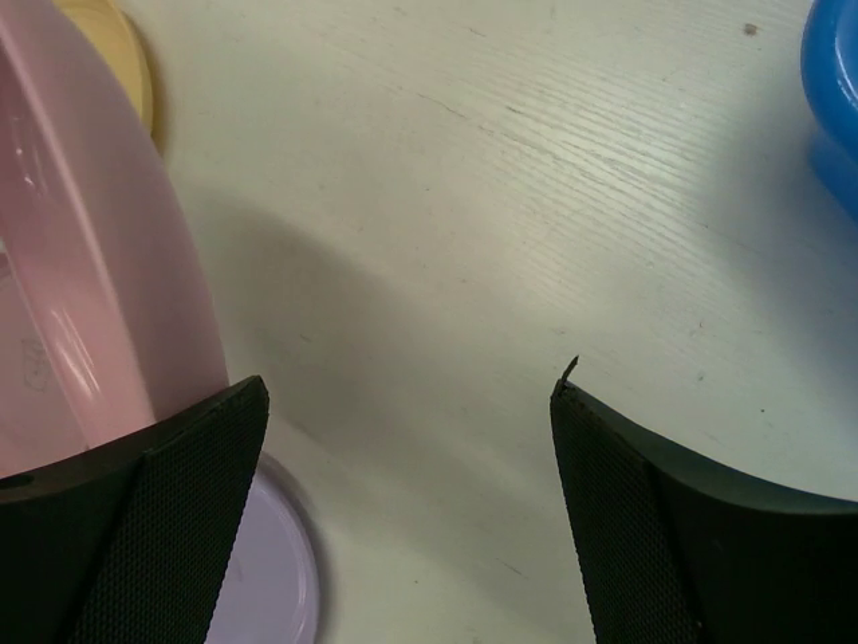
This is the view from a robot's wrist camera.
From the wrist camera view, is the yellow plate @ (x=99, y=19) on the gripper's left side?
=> Yes
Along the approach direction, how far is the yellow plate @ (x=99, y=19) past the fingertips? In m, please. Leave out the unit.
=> 0.347
